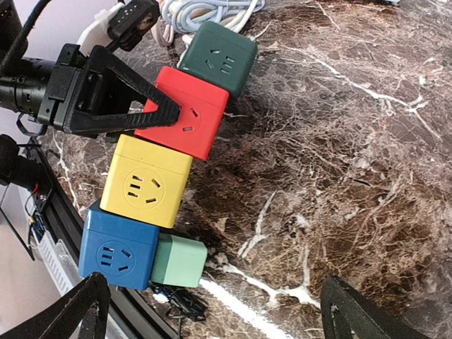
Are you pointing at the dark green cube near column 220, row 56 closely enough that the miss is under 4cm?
no

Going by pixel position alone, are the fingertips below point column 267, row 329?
no

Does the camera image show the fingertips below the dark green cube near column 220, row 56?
yes

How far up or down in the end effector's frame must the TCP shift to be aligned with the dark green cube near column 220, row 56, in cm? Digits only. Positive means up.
9.2

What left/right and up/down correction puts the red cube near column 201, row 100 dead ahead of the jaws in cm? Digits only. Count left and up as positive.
[1.4, 5.8]

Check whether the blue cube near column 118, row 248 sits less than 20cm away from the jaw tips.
yes

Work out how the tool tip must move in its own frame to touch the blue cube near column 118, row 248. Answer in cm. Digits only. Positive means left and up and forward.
[7.6, -3.7, 6.0]

